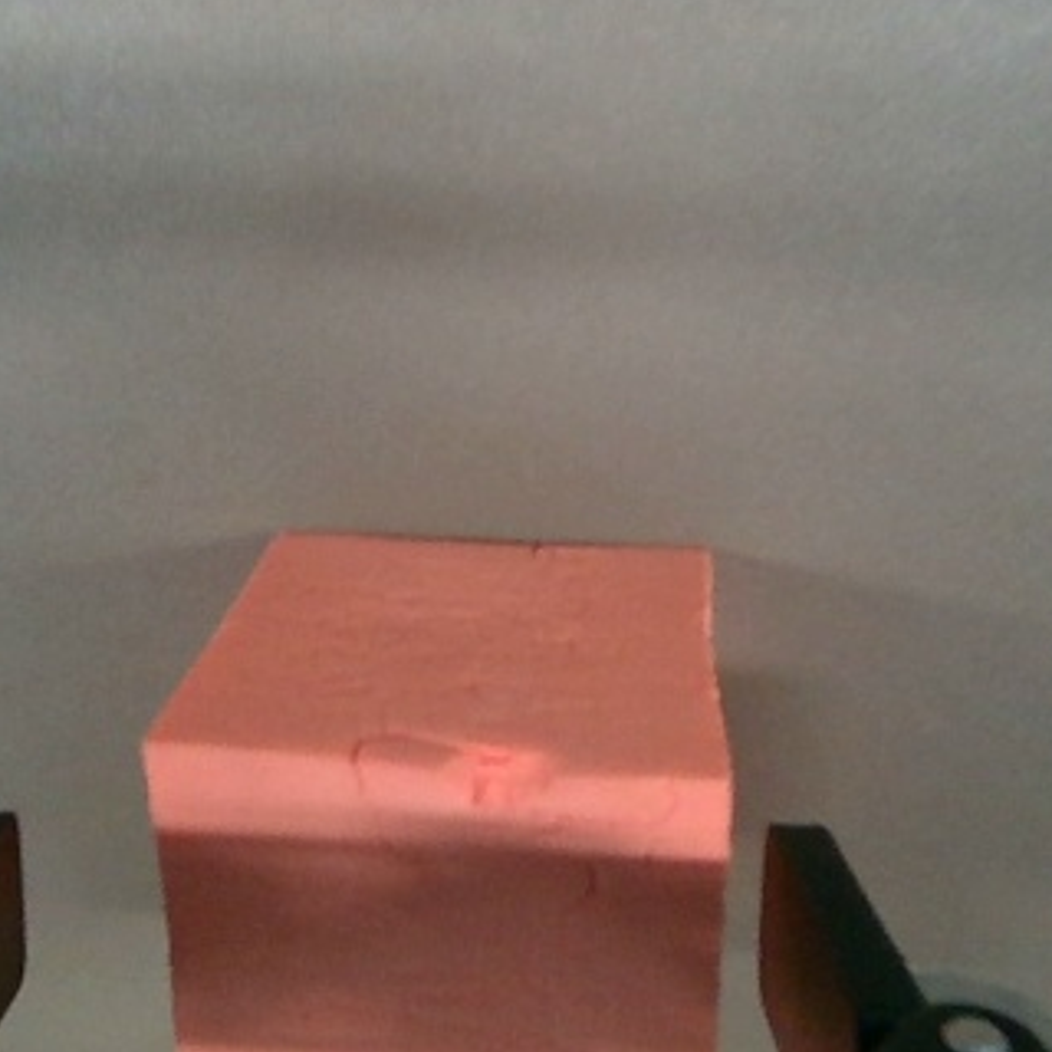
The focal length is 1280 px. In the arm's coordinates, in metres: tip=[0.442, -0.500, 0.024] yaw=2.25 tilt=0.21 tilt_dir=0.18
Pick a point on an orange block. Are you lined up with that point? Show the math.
Orange block: pixel (438, 882)
Where the gripper would land: (393, 896)
Gap right in the image ≈ 0.009 m
Gap up in the image ≈ 0.024 m
Image right, in the arm's axes = (cos(yaw), sin(yaw)) = (cos(2.25), sin(2.25)) = (-0.628, 0.778)
Image up, in the arm's axes = (-sin(yaw), cos(yaw)) = (-0.778, -0.628)
Move = gap right · image right + gap up · image up = 0.009 · (-0.628, 0.778) + 0.024 · (-0.778, -0.628) = (-0.024, -0.008) m
Target = tip + move = (0.442, -0.500) + (-0.024, -0.008) = (0.418, -0.508) m
Length of the move = √((-0.024)² + (-0.008)²) = 0.025 m
Lined up (within 0.02 m)? 0.025 ≥ 0.02, so no
